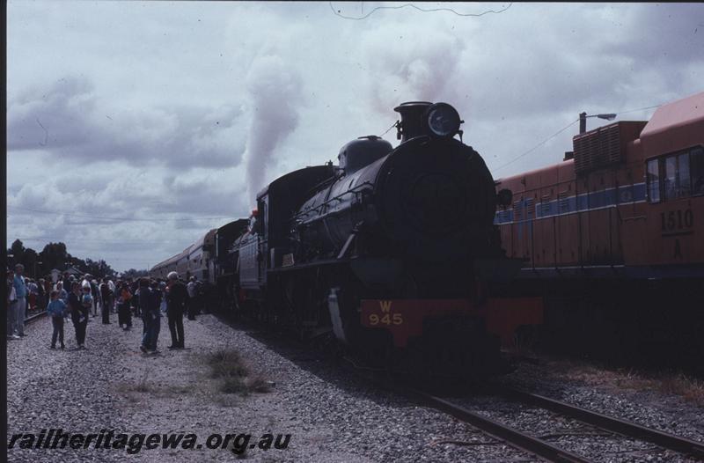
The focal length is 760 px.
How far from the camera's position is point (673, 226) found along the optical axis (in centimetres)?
1175

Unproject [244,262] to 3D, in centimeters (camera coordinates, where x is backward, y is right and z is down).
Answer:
(-2183, -309, 90)

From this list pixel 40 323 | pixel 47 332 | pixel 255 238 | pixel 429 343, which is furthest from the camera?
pixel 40 323

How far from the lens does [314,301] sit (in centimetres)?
1420

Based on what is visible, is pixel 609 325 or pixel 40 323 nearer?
pixel 609 325

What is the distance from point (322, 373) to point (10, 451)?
6.27 m

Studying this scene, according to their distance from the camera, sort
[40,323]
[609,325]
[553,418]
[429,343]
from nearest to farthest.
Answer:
[553,418]
[429,343]
[609,325]
[40,323]

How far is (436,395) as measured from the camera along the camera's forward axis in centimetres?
1049

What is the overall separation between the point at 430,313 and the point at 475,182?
2324mm

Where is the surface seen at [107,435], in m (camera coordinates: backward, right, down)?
(-8.23, -2.64, 2.21)

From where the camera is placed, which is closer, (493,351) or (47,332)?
(493,351)

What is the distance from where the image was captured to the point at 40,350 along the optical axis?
18.3 m

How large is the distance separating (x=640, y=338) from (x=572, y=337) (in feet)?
7.76

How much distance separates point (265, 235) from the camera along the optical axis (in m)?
17.7

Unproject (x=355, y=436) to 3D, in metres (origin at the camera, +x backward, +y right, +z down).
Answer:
(-8.10, 0.04, 2.18)

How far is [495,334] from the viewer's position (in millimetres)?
11062

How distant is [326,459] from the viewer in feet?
23.3

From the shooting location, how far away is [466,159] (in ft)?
38.5

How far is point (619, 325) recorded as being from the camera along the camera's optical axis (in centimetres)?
1378

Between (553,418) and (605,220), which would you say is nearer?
(553,418)

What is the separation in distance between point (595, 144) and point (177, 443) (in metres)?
9.85

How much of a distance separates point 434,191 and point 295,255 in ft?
15.3

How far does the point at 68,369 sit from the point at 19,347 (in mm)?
5695
